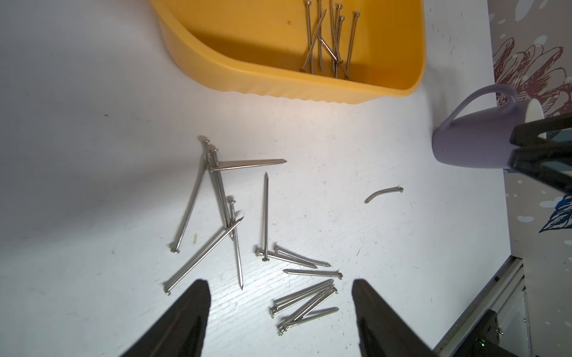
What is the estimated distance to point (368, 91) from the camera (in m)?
0.162

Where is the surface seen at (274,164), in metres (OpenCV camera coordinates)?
(-0.009, -0.009, 0.193)

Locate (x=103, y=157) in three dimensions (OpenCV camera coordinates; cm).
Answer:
(-12.1, -1.1, 13.4)

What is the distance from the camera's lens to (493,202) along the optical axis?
0.446 meters

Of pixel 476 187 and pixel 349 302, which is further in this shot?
pixel 476 187

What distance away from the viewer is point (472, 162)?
0.951 feet

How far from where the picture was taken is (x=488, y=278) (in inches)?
16.85

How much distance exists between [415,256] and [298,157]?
24.6cm

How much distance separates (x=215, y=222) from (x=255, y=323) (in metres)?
0.097

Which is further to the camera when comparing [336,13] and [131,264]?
[336,13]

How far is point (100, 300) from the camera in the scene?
5.20 inches

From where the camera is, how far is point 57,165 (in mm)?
124

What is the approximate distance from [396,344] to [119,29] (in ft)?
0.720

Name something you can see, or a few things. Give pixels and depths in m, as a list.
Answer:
- lilac mug (474,142): 0.274 m

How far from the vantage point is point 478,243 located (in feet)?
1.331

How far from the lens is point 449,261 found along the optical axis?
350mm

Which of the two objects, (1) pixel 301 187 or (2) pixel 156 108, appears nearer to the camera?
(2) pixel 156 108

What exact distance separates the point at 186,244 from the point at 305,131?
0.147 meters
